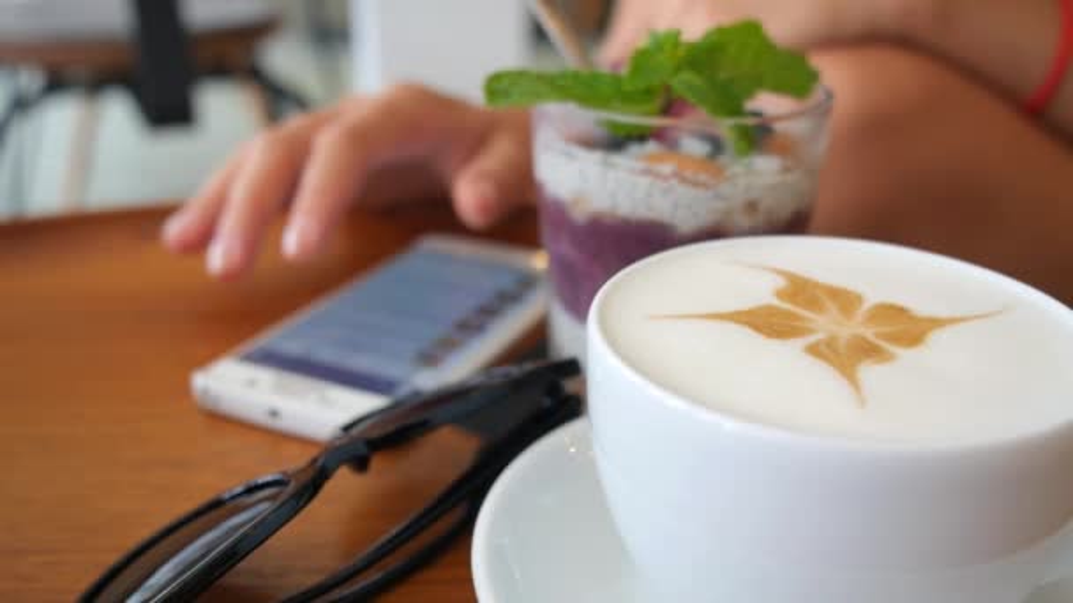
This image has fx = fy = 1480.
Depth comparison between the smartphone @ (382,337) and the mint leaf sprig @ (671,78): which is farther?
The smartphone.
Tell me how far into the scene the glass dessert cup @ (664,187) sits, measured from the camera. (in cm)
38.9 centimeters.
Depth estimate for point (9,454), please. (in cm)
39.2 centimeters.
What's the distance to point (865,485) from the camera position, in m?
0.279 meters.
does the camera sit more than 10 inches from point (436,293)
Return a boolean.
True
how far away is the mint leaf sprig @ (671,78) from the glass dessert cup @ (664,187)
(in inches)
1.1 inches.
